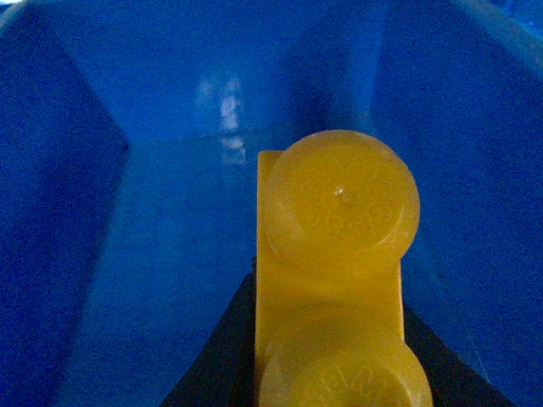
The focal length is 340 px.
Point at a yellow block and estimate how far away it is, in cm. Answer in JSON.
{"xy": [340, 205], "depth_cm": 6.3}
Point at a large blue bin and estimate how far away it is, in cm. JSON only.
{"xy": [120, 201], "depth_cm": 36.8}
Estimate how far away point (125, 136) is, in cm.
40.9
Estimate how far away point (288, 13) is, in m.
0.319
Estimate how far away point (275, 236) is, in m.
0.065
